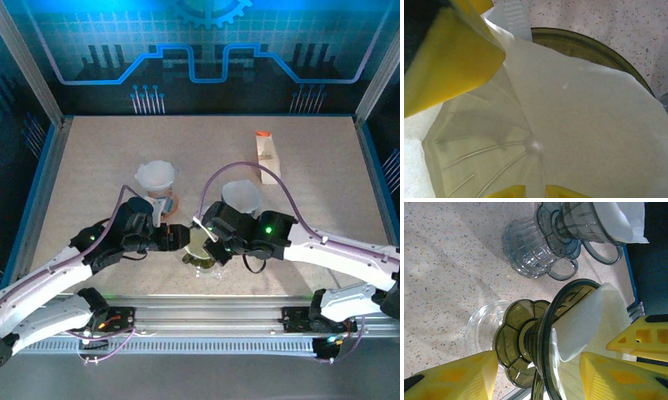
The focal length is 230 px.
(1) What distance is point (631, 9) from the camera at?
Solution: 28.1cm.
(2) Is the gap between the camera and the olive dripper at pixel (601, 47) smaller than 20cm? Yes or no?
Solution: Yes
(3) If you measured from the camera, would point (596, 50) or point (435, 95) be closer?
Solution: Point (435, 95), I think.
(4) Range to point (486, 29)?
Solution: 6.8cm, roughly.
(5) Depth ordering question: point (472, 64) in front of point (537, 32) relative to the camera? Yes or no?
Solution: Yes
